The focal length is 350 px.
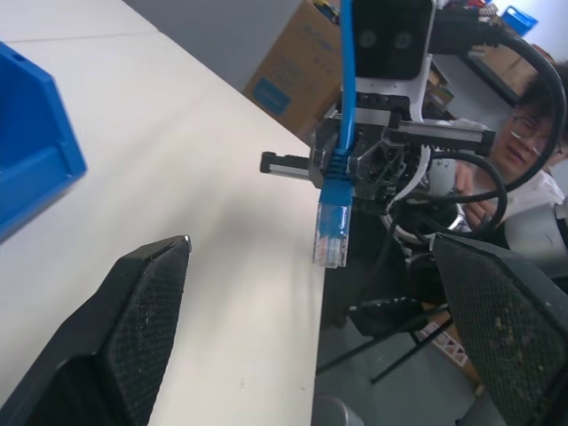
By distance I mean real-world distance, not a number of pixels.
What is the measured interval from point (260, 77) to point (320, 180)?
1004 millimetres

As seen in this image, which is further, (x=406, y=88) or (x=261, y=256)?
(x=261, y=256)

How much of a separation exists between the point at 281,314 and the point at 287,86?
88.7 centimetres

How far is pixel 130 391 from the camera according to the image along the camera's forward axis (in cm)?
6.3

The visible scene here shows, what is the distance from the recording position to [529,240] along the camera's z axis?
0.304 metres

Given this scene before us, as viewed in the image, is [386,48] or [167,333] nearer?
[167,333]

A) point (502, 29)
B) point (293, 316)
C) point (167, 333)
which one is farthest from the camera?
point (293, 316)

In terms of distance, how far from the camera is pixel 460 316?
0.288ft

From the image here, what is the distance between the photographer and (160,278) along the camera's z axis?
0.079 metres

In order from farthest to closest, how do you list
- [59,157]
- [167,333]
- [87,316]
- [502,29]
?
[59,157] > [502,29] > [167,333] > [87,316]

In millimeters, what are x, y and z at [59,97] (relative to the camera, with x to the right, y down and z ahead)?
(-142, -74, 218)

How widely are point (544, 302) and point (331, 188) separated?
0.325 feet

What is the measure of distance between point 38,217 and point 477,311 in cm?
25.7

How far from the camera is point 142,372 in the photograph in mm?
68

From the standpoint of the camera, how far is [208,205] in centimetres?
36.0

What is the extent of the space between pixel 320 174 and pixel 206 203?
0.222 metres

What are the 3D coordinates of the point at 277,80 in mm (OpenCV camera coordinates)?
(-21, -410, 1064)

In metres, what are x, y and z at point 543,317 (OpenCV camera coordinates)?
(0.046, 0.018, 0.061)

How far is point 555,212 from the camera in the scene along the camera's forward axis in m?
0.306

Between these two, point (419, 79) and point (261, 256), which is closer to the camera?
point (419, 79)

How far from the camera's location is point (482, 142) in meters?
0.156

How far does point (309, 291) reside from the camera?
36.9cm

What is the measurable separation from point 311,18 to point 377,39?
3.050ft
